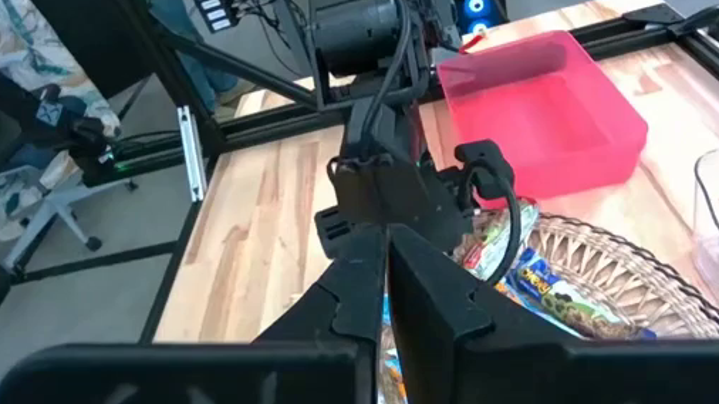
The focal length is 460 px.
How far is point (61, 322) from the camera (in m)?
1.828
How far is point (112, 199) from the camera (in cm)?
242.0
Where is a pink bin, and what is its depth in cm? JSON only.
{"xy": [536, 100], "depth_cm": 65.1}
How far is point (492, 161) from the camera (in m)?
0.421
